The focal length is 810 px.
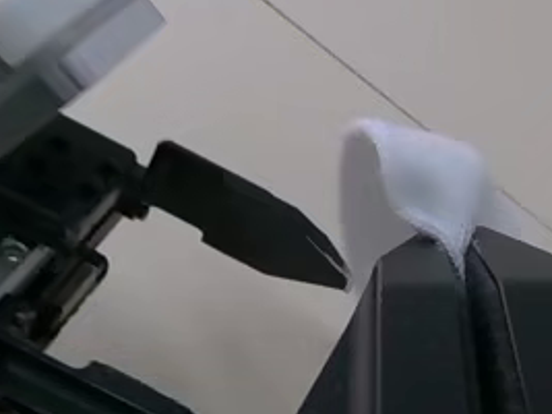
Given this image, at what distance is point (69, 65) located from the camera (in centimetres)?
19.8

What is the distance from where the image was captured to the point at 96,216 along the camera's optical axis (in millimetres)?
250

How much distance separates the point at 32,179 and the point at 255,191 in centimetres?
6.7

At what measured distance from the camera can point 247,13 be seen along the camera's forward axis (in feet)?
1.808

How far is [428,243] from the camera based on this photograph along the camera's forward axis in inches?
3.59

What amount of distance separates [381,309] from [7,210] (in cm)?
18.1

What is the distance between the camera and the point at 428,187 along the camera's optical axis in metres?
0.100

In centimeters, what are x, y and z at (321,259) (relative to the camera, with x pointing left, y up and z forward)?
(-1.5, -1.7, 26.3)

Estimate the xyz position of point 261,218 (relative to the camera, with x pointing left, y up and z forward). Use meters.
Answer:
(0.004, -0.004, 0.266)

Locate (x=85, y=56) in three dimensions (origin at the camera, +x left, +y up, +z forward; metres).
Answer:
(0.045, 0.036, 0.200)

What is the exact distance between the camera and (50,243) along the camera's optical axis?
0.233 meters

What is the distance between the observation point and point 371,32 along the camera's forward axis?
522mm

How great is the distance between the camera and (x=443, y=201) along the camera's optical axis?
0.098m

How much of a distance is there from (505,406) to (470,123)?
0.388 m

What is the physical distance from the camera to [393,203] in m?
0.101

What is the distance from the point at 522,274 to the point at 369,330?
0.017 m

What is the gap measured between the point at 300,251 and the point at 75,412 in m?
0.087
